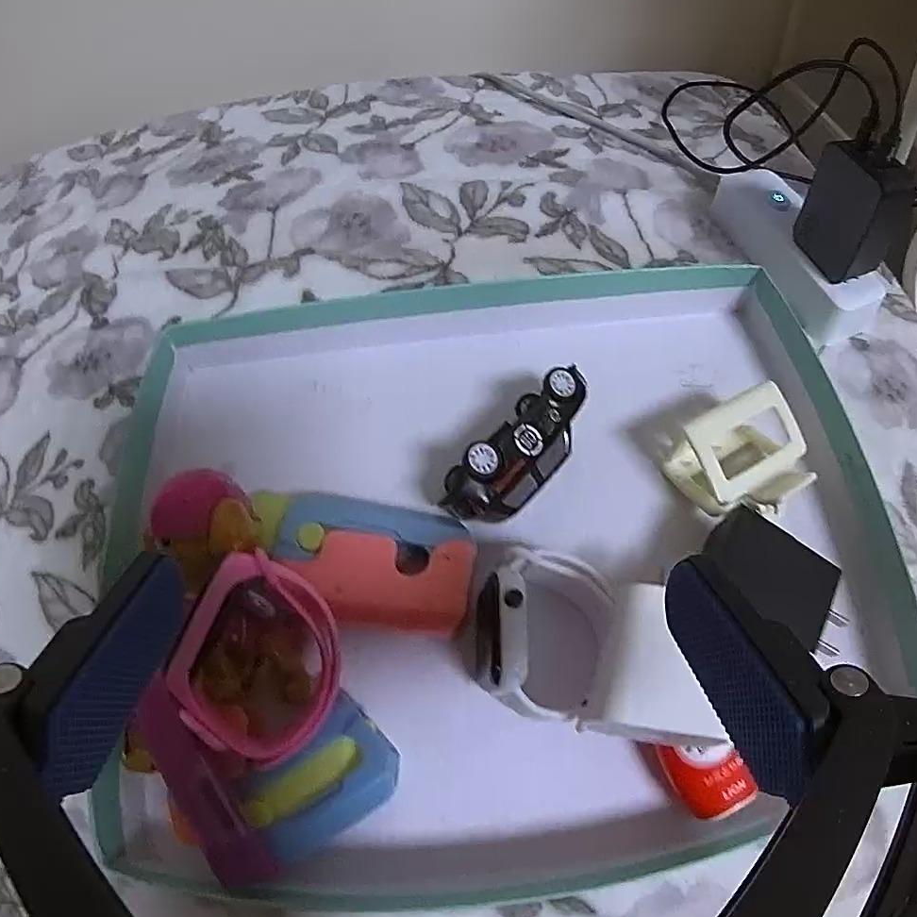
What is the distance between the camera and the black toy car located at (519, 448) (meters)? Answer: about 0.199 m
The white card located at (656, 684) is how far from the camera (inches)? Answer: about 5.1 in
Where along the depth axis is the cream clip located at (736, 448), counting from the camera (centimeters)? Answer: about 20.0 cm
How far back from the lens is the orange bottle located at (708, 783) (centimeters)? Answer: about 13.2 cm
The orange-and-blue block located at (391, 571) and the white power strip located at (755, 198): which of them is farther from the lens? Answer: the white power strip
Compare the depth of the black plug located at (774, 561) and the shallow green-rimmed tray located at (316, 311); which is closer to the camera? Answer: the black plug
